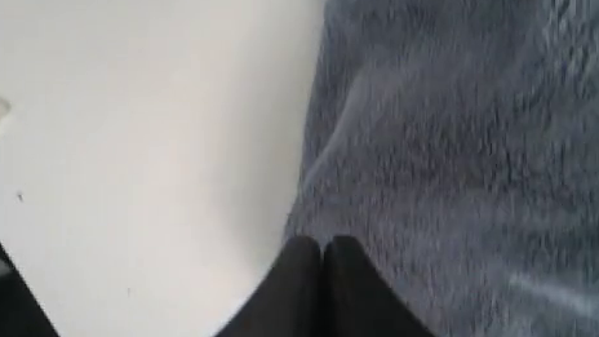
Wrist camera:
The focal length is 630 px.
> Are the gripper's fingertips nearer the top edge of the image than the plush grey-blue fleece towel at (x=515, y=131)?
No
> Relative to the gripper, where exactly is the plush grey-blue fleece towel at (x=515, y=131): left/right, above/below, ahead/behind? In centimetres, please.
Right by 4.3 centimetres, up by 2.6 centimetres and forward by 3.0 centimetres
